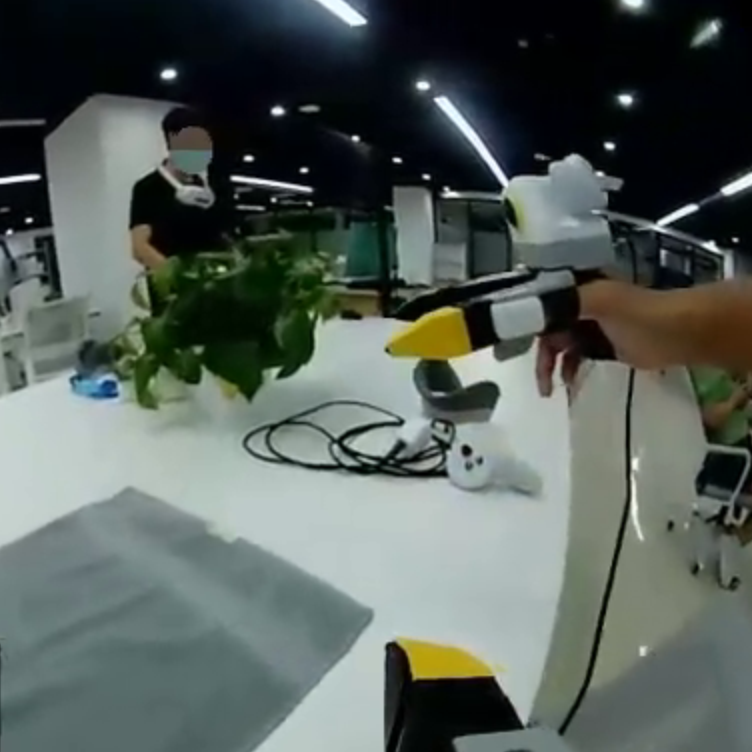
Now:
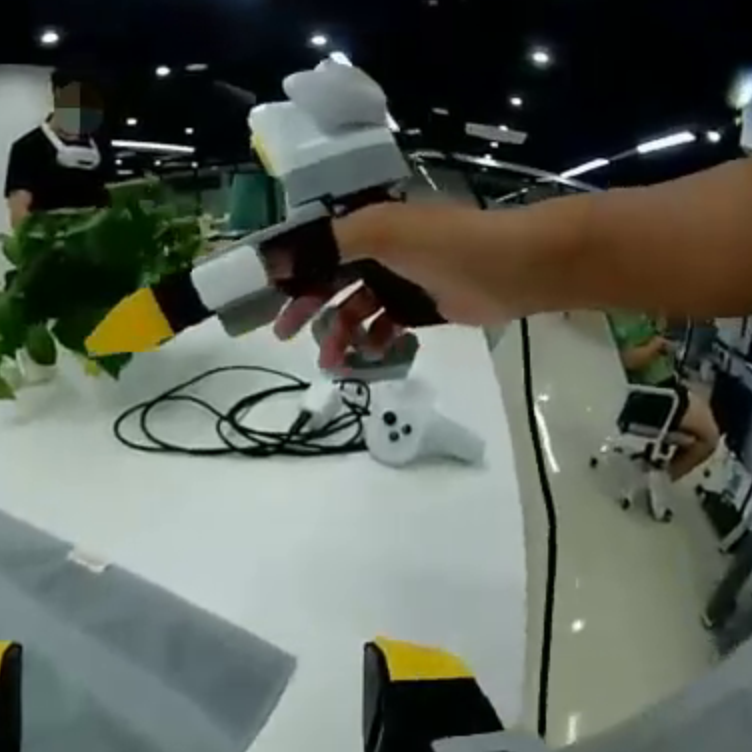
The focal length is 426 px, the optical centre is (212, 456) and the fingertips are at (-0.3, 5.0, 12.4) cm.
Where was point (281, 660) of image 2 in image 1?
[362, 611]
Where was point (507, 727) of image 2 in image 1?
[526, 725]
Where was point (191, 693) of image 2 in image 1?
[292, 626]
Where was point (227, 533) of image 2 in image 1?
[331, 524]
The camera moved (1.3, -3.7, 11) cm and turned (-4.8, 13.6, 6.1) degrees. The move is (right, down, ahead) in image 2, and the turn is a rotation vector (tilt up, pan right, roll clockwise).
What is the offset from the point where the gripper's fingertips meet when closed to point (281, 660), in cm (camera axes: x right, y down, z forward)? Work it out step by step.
In image 1: (362, 611)
Lens distortion: large, but it has little effect on this depth
With the camera's turn undone = (362, 611) rotated by (4.8, -13.6, -6.1) degrees = (265, 554)
Shift in y = 554 - 660 = -106 px
Pixels from centre = 554 - 456 = 98 px
Depth = (focal length * move down - pixels from centre * move ahead) / shift = (426 * (-3.7) - 98 * 11) / (-106) = (-1576.2 - 1078) / (-106) = -2654.2 / (-106) = 25.0 cm
Right of the camera ≈ 4.5 cm
Down from the camera ≈ 13.1 cm
From the fingertips = (right, down, depth) - fingertips = (4.5, 13.1, 25.0) - (-0.3, 5.0, 12.4) = (4.8, 8.1, 12.6) cm
Would closing now pinch that exact spot? no
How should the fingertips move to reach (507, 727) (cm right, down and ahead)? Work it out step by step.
In image 1: (526, 725)
Lens distortion: too large to triangulate
Estimated depth ≈ 17.2 cm
Right of the camera ≈ 18.0 cm
Down from the camera ≈ 16.5 cm
From the fingertips = (right, down, depth) - fingertips = (18.0, 16.5, 17.2) - (-0.3, 5.0, 12.4) = (18.3, 11.5, 4.8) cm
Would closing now pinch that exact spot? no
